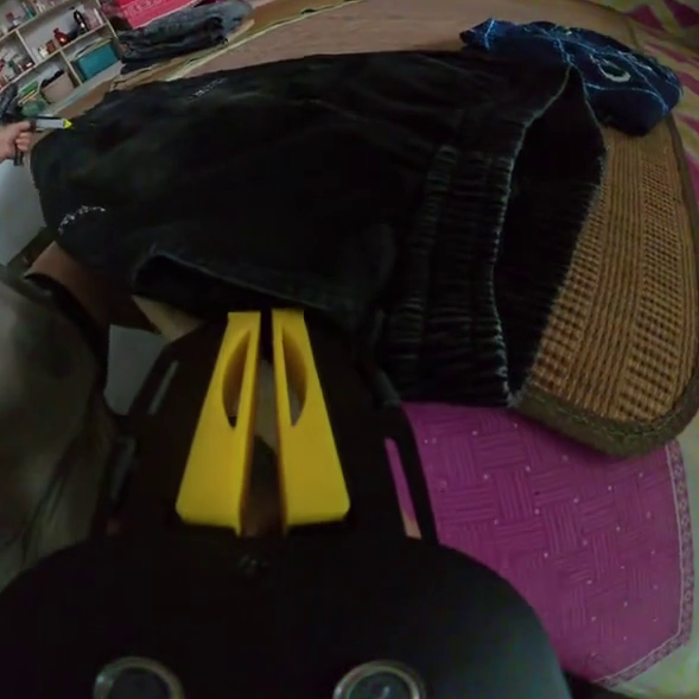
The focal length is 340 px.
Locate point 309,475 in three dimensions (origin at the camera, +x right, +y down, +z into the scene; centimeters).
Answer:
(-0.8, 2.6, 6.8)

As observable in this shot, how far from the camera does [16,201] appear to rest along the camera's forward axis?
159.6 cm

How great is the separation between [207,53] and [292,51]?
37.8 cm

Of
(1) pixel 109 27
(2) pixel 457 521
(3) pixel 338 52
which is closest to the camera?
(2) pixel 457 521

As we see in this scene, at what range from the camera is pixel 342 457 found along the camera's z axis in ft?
0.240

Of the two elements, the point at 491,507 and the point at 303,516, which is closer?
the point at 303,516

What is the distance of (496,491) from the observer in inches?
6.55

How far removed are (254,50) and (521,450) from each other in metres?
0.994

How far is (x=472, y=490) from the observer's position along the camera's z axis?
0.169 m

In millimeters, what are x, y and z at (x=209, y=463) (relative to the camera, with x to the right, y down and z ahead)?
(-29, 25, 66)

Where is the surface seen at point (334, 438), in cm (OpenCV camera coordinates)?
(-0.3, 2.0, 7.7)

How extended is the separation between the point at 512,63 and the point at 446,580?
20.83 inches

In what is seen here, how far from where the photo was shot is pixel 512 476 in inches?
6.64

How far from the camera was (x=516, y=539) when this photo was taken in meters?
0.152

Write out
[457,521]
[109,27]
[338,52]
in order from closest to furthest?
[457,521], [338,52], [109,27]

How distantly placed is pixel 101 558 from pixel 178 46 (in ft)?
3.982

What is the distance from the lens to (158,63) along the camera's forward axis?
27.82 inches

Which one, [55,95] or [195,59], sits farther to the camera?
[55,95]

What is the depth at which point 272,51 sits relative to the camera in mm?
594

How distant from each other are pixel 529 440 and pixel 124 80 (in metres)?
1.331

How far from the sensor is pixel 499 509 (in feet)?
0.530

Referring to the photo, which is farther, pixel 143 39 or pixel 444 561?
pixel 143 39
